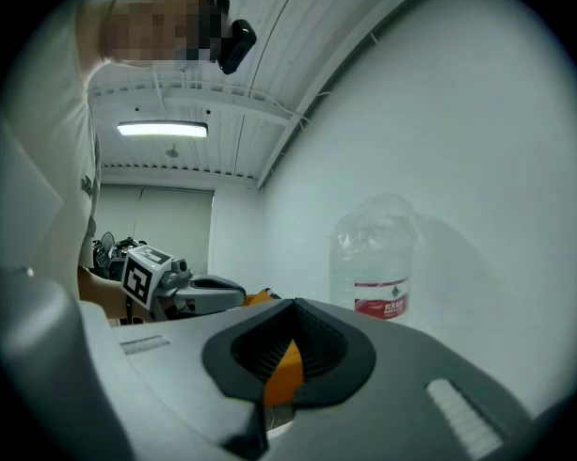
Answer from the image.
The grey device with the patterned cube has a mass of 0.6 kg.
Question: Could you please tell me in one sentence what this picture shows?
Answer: It is a wide-angle view from a gripper in a white-walled room, with a large clear plastic bottle, another device carrying a marker cube, and part of a person in view.

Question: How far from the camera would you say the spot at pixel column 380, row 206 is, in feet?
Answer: 1.1 ft

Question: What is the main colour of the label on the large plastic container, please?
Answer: Red, with some white

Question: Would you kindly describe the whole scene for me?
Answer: A grey gripper with black parts fills the foreground, with something orange showing between them. Beyond it, a large clear bottle is on the right, while a grey device with a black-and-white patterned cube and a person in light clothing are on the left. The room has pale walls and a white ribbed ceiling with a lit rectangular lamp.

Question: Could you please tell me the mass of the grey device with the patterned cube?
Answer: 0.6 kg

